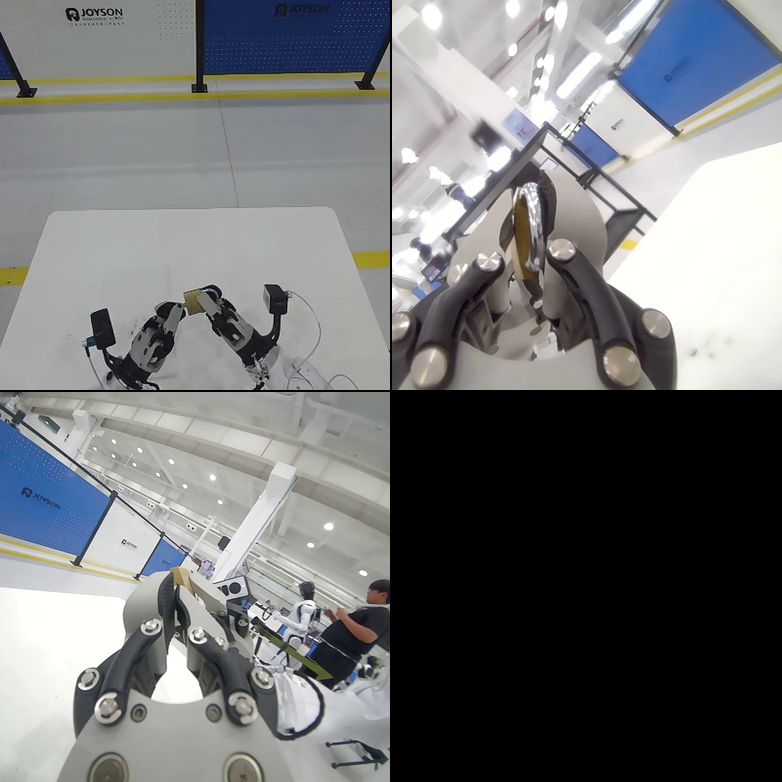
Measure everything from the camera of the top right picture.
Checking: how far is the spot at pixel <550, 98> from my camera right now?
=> Approx. 18.5 ft.
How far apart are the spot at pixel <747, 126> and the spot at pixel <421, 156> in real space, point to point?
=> Approx. 16.5 ft.
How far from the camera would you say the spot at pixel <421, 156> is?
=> Approx. 14.7 ft.
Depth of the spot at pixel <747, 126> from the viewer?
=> Approx. 7.1 ft.
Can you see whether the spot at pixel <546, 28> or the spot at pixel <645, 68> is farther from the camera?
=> The spot at pixel <546, 28>.
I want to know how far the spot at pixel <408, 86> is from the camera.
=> Approx. 10.4 ft.
